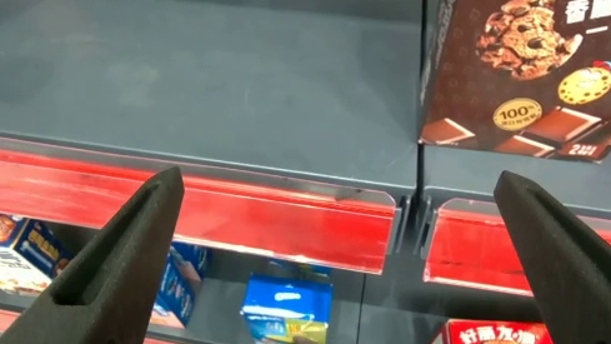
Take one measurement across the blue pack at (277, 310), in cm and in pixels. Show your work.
Actual size ≈ 9.5 cm
Edge pixels: (243, 306), (327, 318)
Size in pixels = √((327 − 243)² + (318 − 306)²) = 85 px
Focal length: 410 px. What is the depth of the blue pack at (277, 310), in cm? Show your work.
Depth = focal length × actual size ÷ size in pixels = 410 × 9.5 ÷ 85 = 45.8 cm
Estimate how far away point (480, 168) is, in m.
0.203
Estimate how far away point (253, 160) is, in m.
0.210
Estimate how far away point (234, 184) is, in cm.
20.5
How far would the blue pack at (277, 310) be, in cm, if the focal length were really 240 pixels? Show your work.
Depth = focal length × actual size ÷ size in pixels = 240 × 9.5 ÷ 85 = 26.8 cm
